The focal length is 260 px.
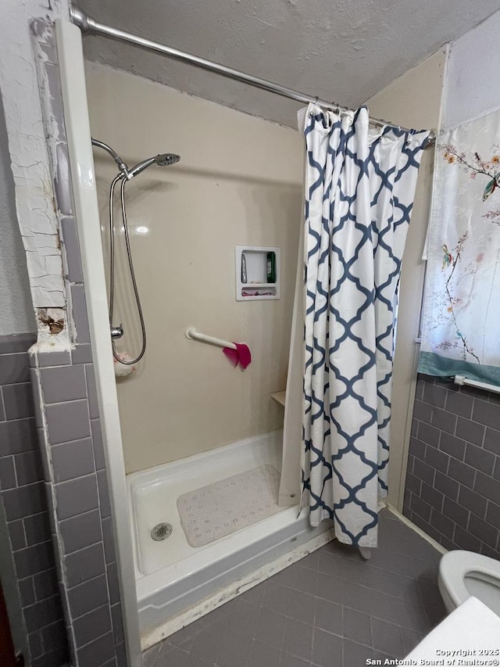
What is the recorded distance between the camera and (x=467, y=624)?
0.48 meters

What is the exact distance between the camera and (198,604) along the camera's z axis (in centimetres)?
102

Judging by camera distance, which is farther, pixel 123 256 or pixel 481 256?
pixel 123 256

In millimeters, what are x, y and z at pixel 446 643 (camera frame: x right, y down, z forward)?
(349, 550, 455)

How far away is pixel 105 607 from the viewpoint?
2.42 feet

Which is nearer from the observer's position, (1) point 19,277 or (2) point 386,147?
(1) point 19,277

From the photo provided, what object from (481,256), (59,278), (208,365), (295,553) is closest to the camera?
(59,278)

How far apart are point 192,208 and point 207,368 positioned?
0.93 m

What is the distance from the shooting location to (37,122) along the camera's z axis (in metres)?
0.55

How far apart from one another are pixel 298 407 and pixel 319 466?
10.0 inches

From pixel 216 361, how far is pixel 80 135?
1.24 metres

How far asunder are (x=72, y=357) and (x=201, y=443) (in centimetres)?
125

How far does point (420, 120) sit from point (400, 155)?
1.20ft

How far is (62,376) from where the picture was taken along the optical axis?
2.05ft

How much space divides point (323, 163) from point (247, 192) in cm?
68

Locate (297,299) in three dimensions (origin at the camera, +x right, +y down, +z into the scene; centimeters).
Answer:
(20, -15, 109)

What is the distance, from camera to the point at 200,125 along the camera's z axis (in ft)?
4.47

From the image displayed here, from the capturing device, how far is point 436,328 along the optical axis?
1.14m

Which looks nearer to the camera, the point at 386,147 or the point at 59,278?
the point at 59,278

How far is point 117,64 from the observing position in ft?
3.75

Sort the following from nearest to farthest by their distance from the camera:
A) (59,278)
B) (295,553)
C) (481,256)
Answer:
1. (59,278)
2. (481,256)
3. (295,553)

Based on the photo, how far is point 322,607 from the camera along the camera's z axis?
101cm

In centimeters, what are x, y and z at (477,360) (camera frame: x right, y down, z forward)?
(90, 11, 101)
